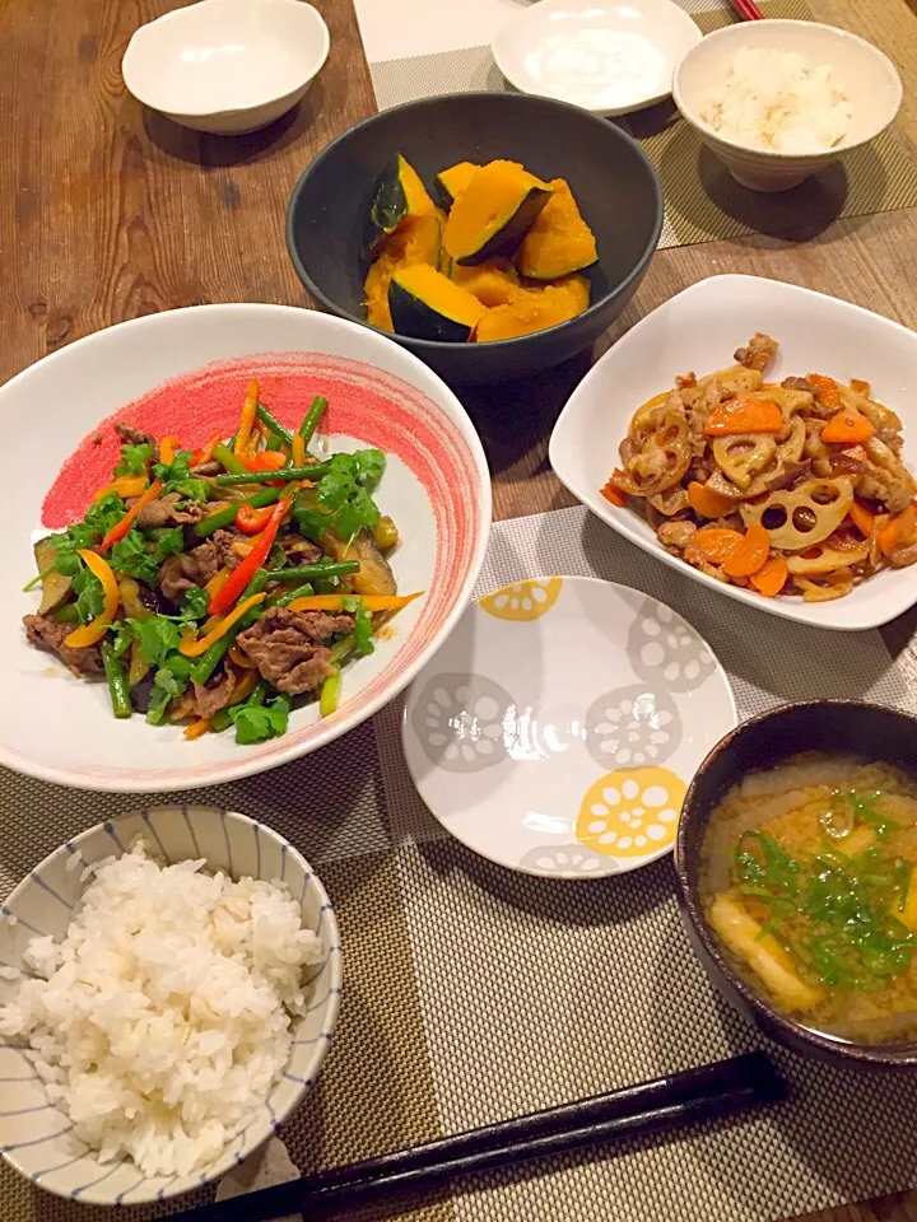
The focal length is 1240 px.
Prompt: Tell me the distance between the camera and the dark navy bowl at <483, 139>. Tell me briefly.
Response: Somewhere near 68.0 centimeters.

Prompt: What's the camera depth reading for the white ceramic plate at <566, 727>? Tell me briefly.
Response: Looks like 53.7 centimeters.

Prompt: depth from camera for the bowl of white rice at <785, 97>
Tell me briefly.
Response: Close to 71.6 centimeters.

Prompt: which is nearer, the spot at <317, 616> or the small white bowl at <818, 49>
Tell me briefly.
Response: The spot at <317, 616> is closest.

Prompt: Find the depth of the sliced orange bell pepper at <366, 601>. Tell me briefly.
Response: Looks like 52.8 centimeters.

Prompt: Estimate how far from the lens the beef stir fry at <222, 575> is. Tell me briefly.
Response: The depth is 53.0 centimeters.

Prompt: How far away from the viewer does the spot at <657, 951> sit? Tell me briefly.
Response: About 49.6 centimeters from the camera.

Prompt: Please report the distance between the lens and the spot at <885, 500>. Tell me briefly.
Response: That's 55.6 centimeters.

